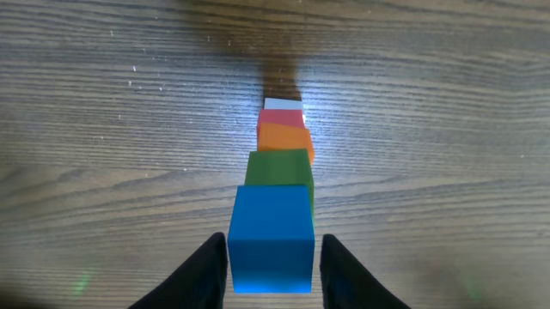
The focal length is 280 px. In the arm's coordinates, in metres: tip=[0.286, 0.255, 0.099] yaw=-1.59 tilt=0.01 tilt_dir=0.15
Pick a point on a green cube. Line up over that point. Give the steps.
Green cube: at (278, 167)
Going straight down, the gripper lands at: (274, 243)
Gap right in the picture ≈ 0.001 m
Gap up in the picture ≈ 0.016 m
Picture right, in the arm's axes = (cos(yaw), sin(yaw)) = (cos(-1.59), sin(-1.59)) = (-0.019, -1.000)
Picture up, in the arm's axes = (-sin(yaw), cos(yaw)) = (1.000, -0.019)
Move = gap right × picture right + gap up × picture up = 0.001 × (-0.019, -1.000) + 0.016 × (1.000, -0.019) = (0.016, -0.001) m
Target = tip + move = (0.286, 0.255) + (0.016, -0.001) = (0.302, 0.254) m
Distance to move = √(0.016² + (-0.001)²) = 0.016 m
Lined up before moving (within 0.02 m)? 0.016 < 0.02, so yes
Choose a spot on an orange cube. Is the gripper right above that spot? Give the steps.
Orange cube: at (279, 136)
Going straight down, the gripper lands at: (274, 243)
Gap right in the picture ≈ 0.001 m
Gap up in the picture ≈ 0.017 m
Picture right, in the arm's axes = (cos(yaw), sin(yaw)) = (cos(-1.59), sin(-1.59)) = (-0.019, -1.000)
Picture up, in the arm's axes = (-sin(yaw), cos(yaw)) = (1.000, -0.019)
Move = gap right × picture right + gap up × picture up = 0.001 × (-0.019, -1.000) + 0.017 × (1.000, -0.019) = (0.017, -0.001) m
Target = tip + move = (0.286, 0.255) + (0.017, -0.001) = (0.303, 0.254) m
Distance to move = √(0.017² + (-0.001)²) = 0.017 m
Lined up (within 0.02 m)? 0.017 < 0.02, so yes
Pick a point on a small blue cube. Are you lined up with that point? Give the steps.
Small blue cube: at (271, 235)
Going straight down, the gripper lands at: (274, 243)
Gap right in the picture ≈ -0.001 m
Gap up in the picture ≈ 0.013 m
Picture right, in the arm's axes = (cos(yaw), sin(yaw)) = (cos(-1.59), sin(-1.59)) = (-0.019, -1.000)
Picture up, in the arm's axes = (-sin(yaw), cos(yaw)) = (1.000, -0.019)
Move = gap right × picture right + gap up × picture up = -0.001 × (-0.019, -1.000) + 0.013 × (1.000, -0.019) = (0.013, 0.001) m
Target = tip + move = (0.286, 0.255) + (0.013, 0.001) = (0.299, 0.256) m
Distance to move = √(0.013² + 0.001²) = 0.013 m
Lined up (within 0.02 m)? 0.013 < 0.02, so yes
